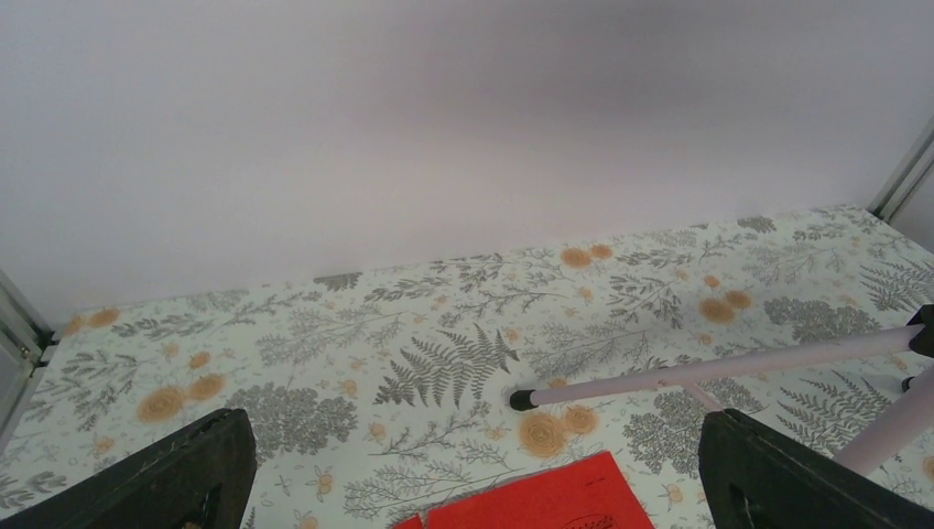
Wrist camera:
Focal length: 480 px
Prompt: Distance from the end of the fingers to the red page at pixel (x=578, y=496), please.
[1] 356 mm
[2] 114 mm
[3] 64 mm
[4] 201 mm
Response: [1]

Prompt: Distance from the end of the fingers to the stand leg at pixel (x=905, y=418), please.
[1] 586 mm
[2] 303 mm
Response: [2]

